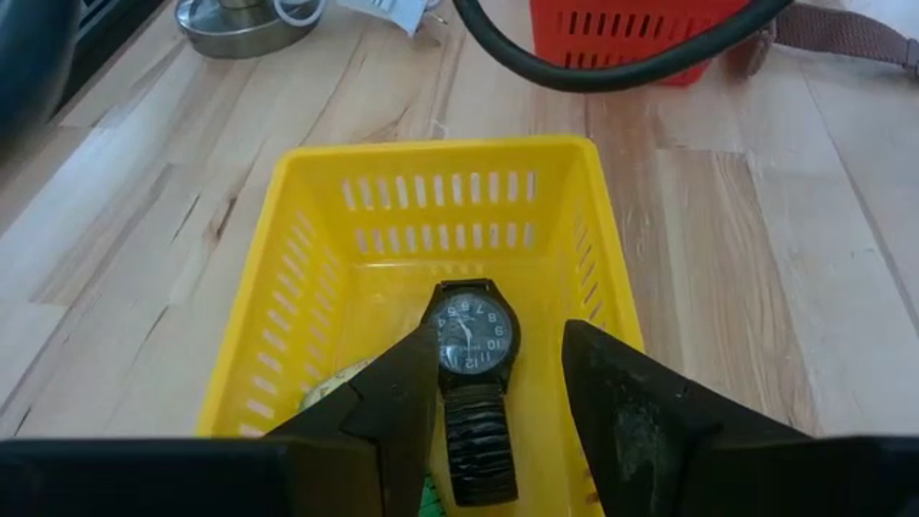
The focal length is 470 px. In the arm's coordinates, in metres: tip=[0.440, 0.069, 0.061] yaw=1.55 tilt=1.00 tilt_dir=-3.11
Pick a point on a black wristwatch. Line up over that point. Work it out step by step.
Black wristwatch: pixel (474, 379)
Going straight down, the gripper lands at: (508, 412)
Error right in the picture ≈ -0.010 m
Error up in the picture ≈ 0.014 m
Picture right, in the arm's axes = (cos(yaw), sin(yaw)) = (cos(1.55), sin(1.55)) = (0.021, 1.000)
Picture up, in the arm's axes = (-sin(yaw), cos(yaw)) = (-1.000, 0.021)
Move = error right * picture right + error up * picture up = -0.010 * (0.021, 1.000) + 0.014 * (-1.000, 0.021) = (-0.014, -0.010) m
New position = tip + move = (0.440, 0.069) + (-0.014, -0.010) = (0.426, 0.059) m
Length of the move = sqrt((-0.014)^2 + (-0.010)^2) = 0.017 m
Lined up before moving (within 0.02 m)? 0.017 < 0.02, so yes
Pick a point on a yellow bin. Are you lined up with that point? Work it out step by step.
Yellow bin: pixel (432, 173)
Going straight down, the gripper lands at: (508, 412)
Error right in the picture ≈ -0.022 m
Error up in the picture ≈ 0.081 m
Picture right, in the arm's axes = (cos(yaw), sin(yaw)) = (cos(1.55), sin(1.55)) = (0.021, 1.000)
Picture up, in the arm's axes = (-sin(yaw), cos(yaw)) = (-1.000, 0.021)
Move = error right * picture right + error up * picture up = -0.022 * (0.021, 1.000) + 0.081 * (-1.000, 0.021) = (-0.081, -0.020) m
New position = tip + move = (0.440, 0.069) + (-0.081, -0.020) = (0.359, 0.049) m
Length of the move = sqrt((-0.081)^2 + (-0.020)^2) = 0.083 m
Lined up (within 0.02 m)? 0.083 >= 0.02, so no
